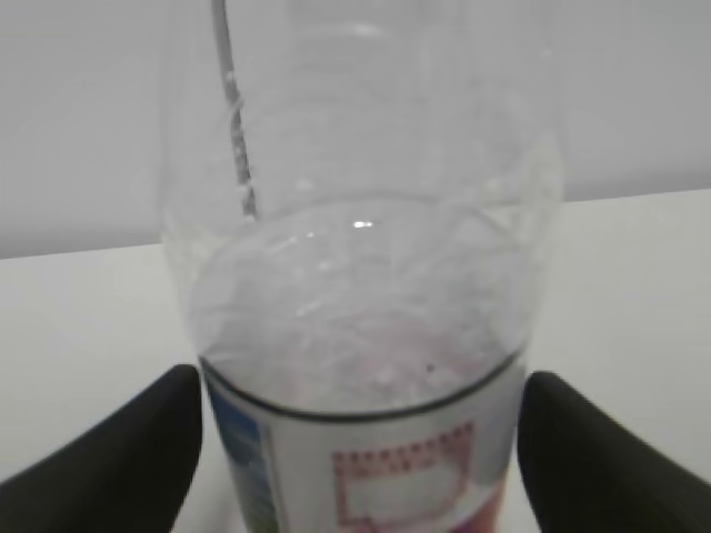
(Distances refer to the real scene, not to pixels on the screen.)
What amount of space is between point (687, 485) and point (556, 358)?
17.4cm

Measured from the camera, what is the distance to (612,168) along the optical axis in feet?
1.21

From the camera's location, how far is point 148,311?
28.7 cm

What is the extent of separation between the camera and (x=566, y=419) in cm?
9.7

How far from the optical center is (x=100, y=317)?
0.936ft

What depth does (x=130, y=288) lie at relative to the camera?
0.31 m

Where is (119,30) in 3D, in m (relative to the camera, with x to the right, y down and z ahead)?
(-0.121, -0.112, 0.284)

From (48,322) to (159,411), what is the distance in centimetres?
22.5

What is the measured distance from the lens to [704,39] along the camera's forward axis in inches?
12.79

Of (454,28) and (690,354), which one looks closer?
(690,354)

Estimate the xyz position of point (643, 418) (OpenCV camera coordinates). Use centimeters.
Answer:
(11.2, 6.6, 21.5)

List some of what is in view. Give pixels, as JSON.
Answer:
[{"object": "bottle", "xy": [367, 334]}]

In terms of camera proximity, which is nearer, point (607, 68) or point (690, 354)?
point (690, 354)

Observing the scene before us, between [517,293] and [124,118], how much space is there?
0.23 meters

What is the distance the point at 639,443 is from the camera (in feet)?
0.29

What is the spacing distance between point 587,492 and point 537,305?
19.4cm

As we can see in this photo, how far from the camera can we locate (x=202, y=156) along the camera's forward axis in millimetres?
326

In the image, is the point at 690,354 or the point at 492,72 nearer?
the point at 690,354
